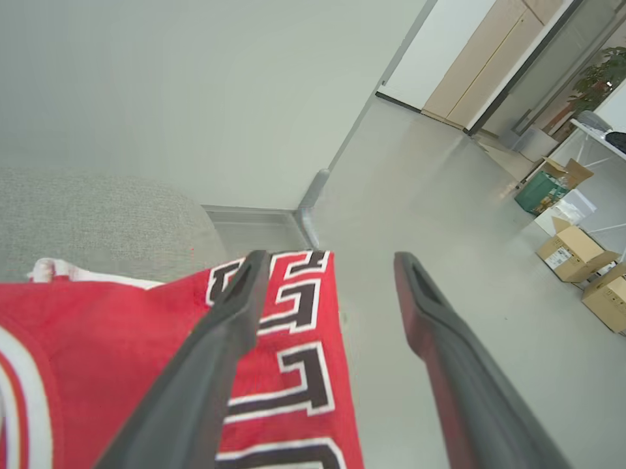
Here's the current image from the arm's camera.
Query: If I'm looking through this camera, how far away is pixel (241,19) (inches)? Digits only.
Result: 21.4
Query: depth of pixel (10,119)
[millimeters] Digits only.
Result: 490
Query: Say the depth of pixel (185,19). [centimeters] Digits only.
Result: 50.6
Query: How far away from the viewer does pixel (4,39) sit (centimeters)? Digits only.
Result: 42.3
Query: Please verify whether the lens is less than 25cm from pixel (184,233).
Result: no
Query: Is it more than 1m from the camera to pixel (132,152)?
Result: no
